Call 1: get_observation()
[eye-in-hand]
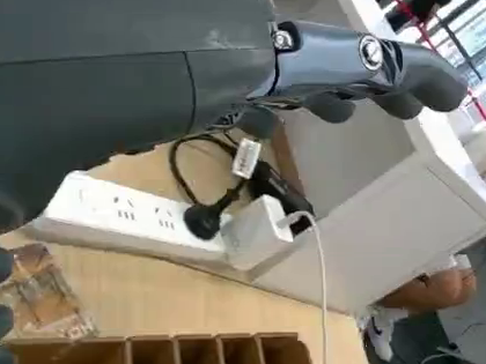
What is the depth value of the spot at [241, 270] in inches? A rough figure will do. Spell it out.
Twenty-two inches.
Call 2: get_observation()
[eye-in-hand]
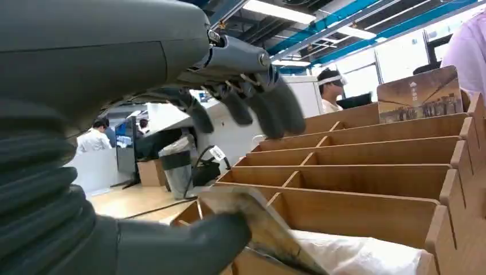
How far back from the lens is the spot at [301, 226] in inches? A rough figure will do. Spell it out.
Seven inches.
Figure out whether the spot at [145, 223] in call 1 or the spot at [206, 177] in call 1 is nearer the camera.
The spot at [145, 223] in call 1.
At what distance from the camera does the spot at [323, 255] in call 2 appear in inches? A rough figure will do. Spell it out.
Five inches.
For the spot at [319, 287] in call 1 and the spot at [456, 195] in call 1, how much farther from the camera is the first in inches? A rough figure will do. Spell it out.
Four inches.
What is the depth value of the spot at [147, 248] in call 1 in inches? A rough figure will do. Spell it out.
Nineteen inches.
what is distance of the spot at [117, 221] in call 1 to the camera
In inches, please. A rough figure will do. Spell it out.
Eighteen inches.
